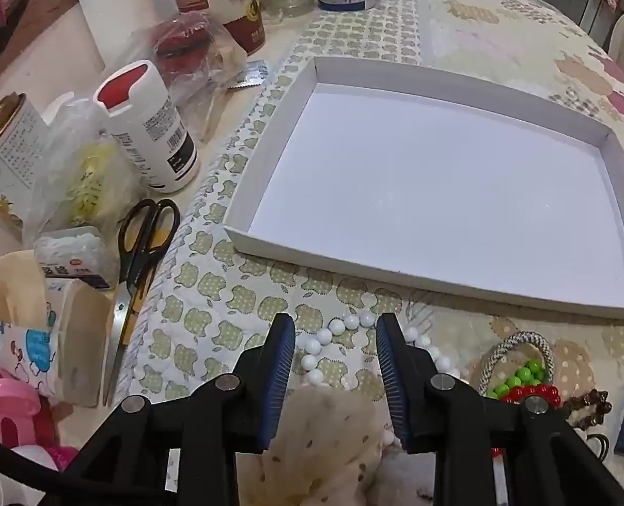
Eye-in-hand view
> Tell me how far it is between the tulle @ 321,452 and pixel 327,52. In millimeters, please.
399 millimeters
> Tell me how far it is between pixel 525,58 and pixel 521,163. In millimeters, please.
255 millimeters
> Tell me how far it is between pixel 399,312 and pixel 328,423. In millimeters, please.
84 millimeters
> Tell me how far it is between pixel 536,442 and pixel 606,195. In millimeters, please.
300 millimeters
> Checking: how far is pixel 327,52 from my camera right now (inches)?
13.2 inches
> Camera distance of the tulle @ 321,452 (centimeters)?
13.0 centimeters
